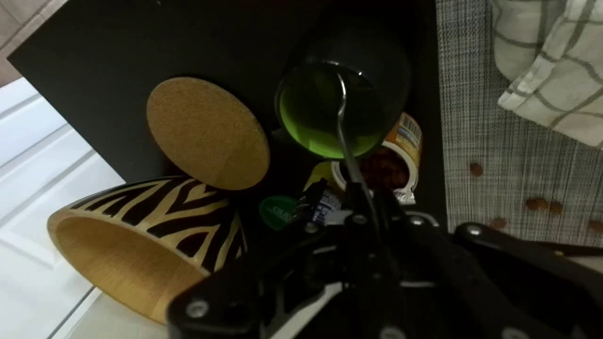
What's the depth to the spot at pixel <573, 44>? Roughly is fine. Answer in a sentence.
The camera depth at the spot at pixel <573, 44> is 24 centimetres.
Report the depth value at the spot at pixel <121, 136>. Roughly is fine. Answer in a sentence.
Along the camera's viewing axis, the spot at pixel <121, 136> is 56 centimetres out.
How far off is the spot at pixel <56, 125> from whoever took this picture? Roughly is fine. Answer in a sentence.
The spot at pixel <56, 125> appears at a camera distance of 125 centimetres.
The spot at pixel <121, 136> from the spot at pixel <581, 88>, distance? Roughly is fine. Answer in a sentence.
The spot at pixel <121, 136> and the spot at pixel <581, 88> are 59 centimetres apart.
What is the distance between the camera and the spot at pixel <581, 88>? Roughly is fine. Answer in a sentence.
The camera sees the spot at pixel <581, 88> at a depth of 25 centimetres.
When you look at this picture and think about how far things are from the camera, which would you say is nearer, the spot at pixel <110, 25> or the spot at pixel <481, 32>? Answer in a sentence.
Depth-wise, of the spot at pixel <110, 25> and the spot at pixel <481, 32>, the nearer is the spot at pixel <481, 32>.
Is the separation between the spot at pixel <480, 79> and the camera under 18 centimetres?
no
